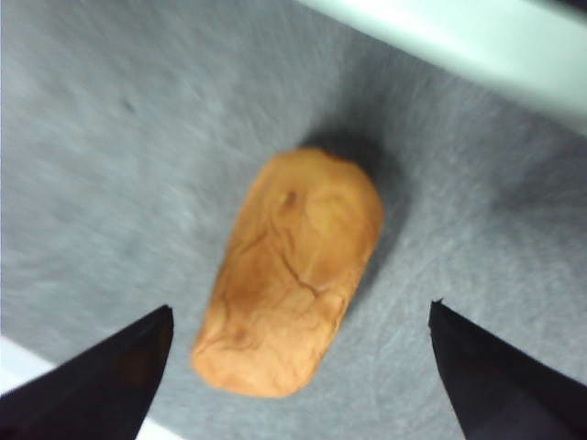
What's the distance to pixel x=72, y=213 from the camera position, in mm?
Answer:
191
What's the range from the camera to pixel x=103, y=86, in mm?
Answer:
173
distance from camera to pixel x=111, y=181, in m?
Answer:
0.183
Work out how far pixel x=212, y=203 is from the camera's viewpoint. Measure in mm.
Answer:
175
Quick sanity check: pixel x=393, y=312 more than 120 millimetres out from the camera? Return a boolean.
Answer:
true
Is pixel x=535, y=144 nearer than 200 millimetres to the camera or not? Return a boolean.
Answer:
true
